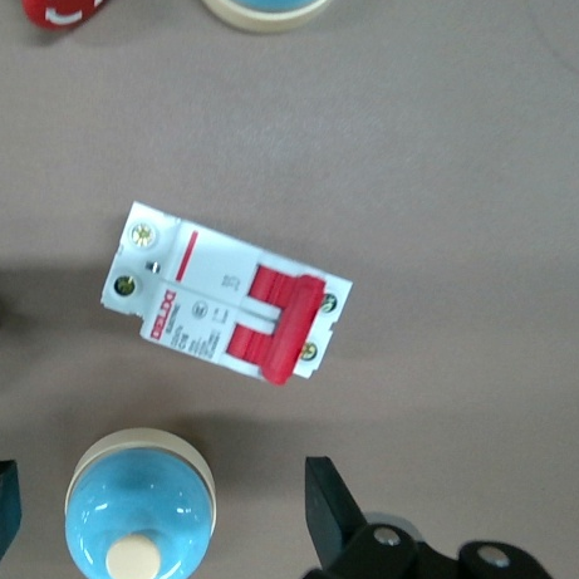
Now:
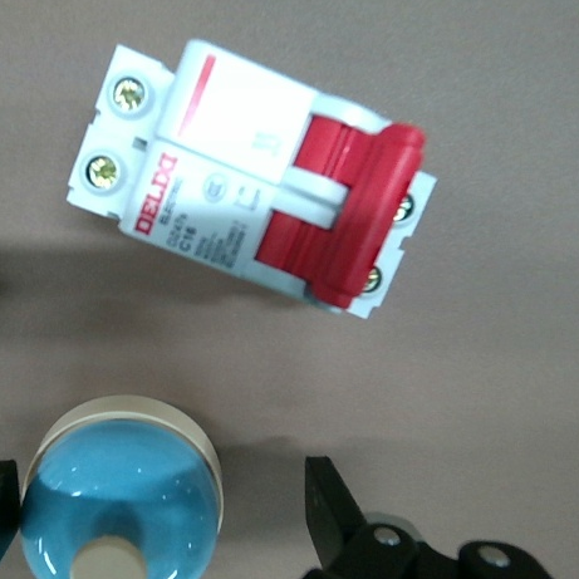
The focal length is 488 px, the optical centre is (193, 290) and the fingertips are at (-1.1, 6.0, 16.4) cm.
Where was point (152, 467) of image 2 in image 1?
[162, 483]
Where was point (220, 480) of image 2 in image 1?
[213, 488]
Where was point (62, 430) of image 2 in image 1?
[93, 456]
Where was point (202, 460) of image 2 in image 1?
[199, 476]
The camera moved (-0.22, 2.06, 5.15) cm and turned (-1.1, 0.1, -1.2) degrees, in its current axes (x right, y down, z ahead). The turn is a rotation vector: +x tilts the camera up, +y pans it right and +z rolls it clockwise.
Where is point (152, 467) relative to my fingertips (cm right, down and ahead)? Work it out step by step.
In image 1: (162, 483)
Lens distortion: small
With the camera's turn undone = (162, 483) rotated by (1.1, -0.1, 1.2) degrees = (157, 472)
Parallax in x = 157 - 152 = 5 px, too small to triangulate
Depth by eye ≈ 13.3 cm
Right of the camera = (x - centre x) × depth / focal length = (152 - 193) × 13.3 / 488 = -1.1 cm
Down from the camera = (y - centre y) × depth / focal length = (467 - 290) × 13.3 / 488 = 4.8 cm
From the fingertips = (right, down, depth) - fingertips = (-1.1, 4.8, 13.3) - (-1.1, 6.0, 16.4) = (0.0, -1.2, -3.1) cm
Would closing now pinch that exact spot? maybe
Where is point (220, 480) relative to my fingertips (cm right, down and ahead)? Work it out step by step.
In image 1: (213, 488)
Lens distortion: small
With the camera's turn undone = (213, 488) rotated by (1.1, -0.1, 1.2) degrees = (208, 478)
Parallax in x = 208 - 220 = -12 px
Pixels from centre = 208 - 193 = 15 px
Depth = (focal length × move right - pixels from centre × move ahead) / parallax = (488 × (-0.22) - 15 × 5.15) / (-12) = (-107.36 - 77.25) / (-12) = -184.61 / (-12) = 15.4 cm
Right of the camera = (x - centre x) × depth / focal length = (220 - 193) × 15.4 / 488 = 0.9 cm
Down from the camera = (y - centre y) × depth / focal length = (480 - 290) × 15.4 / 488 = 6.0 cm
From the fingertips = (right, down, depth) - fingertips = (0.9, 6.0, 15.4) - (-1.1, 6.0, 16.4) = (2.0, 0.0, -1.0) cm
Would closing now pinch that exact spot? yes
